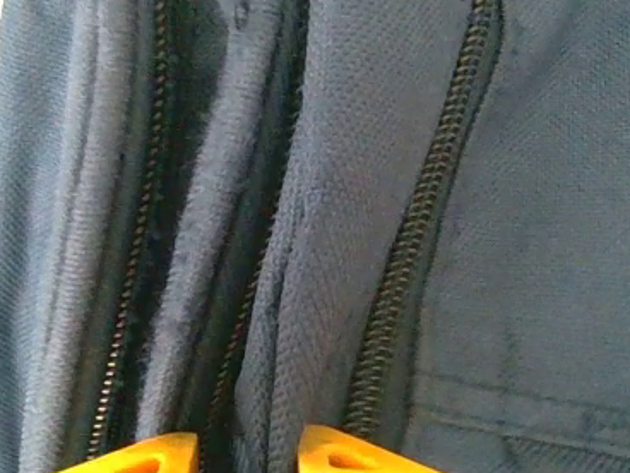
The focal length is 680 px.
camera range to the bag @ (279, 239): 9.2 centimeters
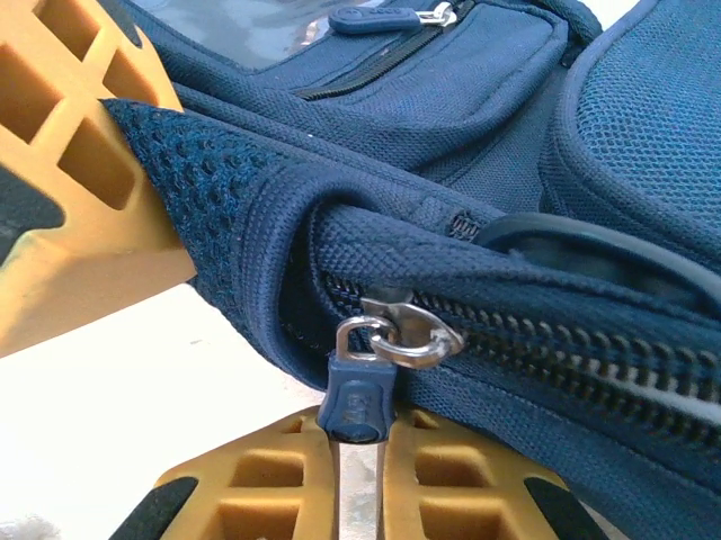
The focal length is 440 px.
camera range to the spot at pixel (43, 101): 5.6 centimeters
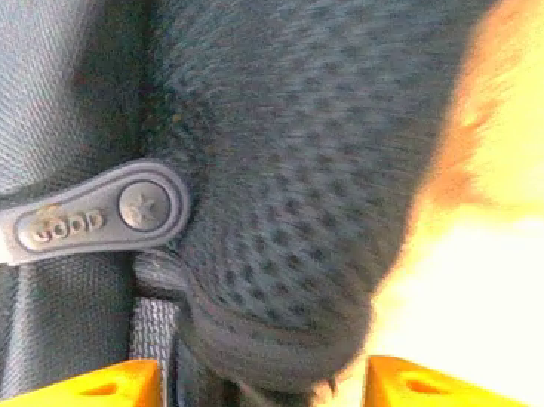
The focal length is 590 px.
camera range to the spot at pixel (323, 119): 8.3 centimeters
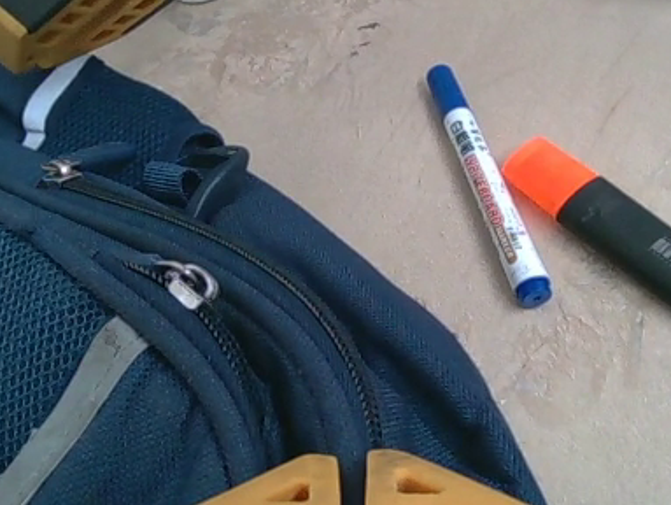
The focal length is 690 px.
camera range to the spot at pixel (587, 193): 26.8 centimeters
